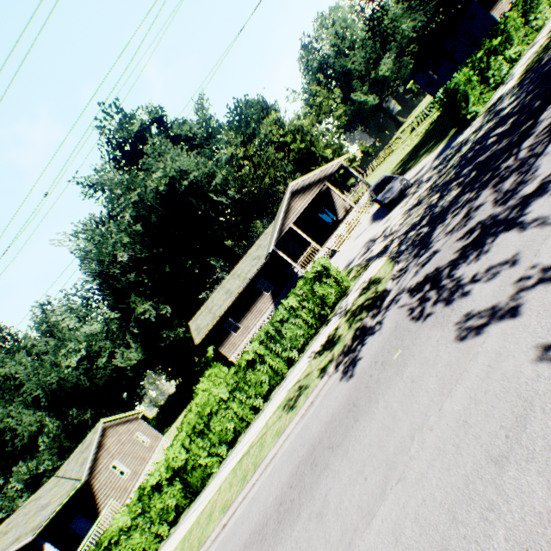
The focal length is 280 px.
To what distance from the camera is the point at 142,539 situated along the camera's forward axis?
35.9 ft

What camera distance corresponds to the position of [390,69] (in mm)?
58062

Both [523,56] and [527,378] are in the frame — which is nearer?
[527,378]

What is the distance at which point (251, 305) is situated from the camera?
89.9 ft

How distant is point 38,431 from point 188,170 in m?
51.7

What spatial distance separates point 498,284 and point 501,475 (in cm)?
346

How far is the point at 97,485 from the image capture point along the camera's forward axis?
19422mm

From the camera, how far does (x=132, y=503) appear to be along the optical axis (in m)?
11.3

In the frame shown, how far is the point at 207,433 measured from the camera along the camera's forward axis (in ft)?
41.0

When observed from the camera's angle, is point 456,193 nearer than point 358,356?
No

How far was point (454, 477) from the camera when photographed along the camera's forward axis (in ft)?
12.1

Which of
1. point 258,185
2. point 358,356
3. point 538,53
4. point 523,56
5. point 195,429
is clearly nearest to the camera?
point 358,356

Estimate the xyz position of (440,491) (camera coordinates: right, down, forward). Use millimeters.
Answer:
(2217, 2900, 3705)

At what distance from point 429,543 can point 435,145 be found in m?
21.9

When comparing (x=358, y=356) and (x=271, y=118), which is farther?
(x=271, y=118)

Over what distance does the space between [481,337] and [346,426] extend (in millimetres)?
3450

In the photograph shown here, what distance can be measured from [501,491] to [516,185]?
726 centimetres

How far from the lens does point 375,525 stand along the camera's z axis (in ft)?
13.6

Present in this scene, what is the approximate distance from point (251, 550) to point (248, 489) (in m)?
2.00

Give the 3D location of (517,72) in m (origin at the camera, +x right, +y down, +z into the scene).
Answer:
(12.14, -10.16, 13.80)

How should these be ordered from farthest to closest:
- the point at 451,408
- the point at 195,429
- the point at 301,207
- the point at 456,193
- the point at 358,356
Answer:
the point at 301,207, the point at 195,429, the point at 456,193, the point at 358,356, the point at 451,408

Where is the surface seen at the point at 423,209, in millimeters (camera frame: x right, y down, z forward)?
(6364, -2839, 11875)

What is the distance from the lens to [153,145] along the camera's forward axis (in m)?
44.9
